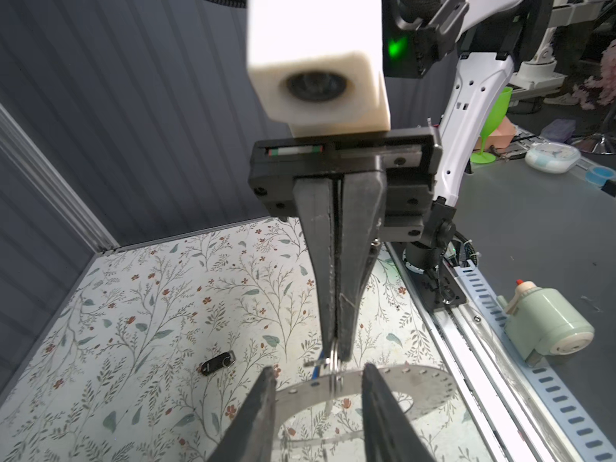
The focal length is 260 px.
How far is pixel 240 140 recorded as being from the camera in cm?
62.3

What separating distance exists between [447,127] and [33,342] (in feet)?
2.767

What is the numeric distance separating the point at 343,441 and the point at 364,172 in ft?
1.123

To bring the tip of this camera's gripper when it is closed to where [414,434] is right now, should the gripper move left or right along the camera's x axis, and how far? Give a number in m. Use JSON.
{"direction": "right", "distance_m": 0.024}

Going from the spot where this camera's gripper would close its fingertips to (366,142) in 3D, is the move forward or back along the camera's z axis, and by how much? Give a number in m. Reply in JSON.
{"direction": "forward", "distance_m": 0.041}

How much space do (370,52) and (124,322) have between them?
62.5 centimetres

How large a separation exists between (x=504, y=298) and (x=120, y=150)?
81.6 cm

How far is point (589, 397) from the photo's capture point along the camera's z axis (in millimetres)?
313

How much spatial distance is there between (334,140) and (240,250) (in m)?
0.516

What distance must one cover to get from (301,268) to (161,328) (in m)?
0.282

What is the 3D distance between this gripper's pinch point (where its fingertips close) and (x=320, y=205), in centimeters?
6.9

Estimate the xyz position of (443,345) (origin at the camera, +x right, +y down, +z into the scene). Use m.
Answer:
(0.207, 0.164, 0.389)

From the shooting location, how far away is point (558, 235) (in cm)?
49.3

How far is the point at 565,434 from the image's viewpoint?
0.293 metres

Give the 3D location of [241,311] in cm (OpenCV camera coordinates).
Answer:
(-12.3, 14.2, 49.3)

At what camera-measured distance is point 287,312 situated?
474 mm

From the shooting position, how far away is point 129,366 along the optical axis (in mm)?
453

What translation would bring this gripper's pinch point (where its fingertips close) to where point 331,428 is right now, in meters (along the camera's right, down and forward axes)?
(0.028, 0.191, 0.246)

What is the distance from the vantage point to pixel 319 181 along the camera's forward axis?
127mm

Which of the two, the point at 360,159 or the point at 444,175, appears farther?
the point at 444,175

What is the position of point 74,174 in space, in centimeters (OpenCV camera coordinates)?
(-55.2, -12.6, 63.5)

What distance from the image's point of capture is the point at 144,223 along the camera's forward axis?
2.419 ft

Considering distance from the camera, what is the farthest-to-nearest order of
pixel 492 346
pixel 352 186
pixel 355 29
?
pixel 492 346 > pixel 352 186 > pixel 355 29

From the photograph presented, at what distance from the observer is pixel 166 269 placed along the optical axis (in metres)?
0.611

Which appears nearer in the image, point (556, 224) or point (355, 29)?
point (355, 29)

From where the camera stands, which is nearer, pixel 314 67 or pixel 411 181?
pixel 314 67

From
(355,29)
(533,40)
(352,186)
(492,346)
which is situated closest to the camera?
(355,29)
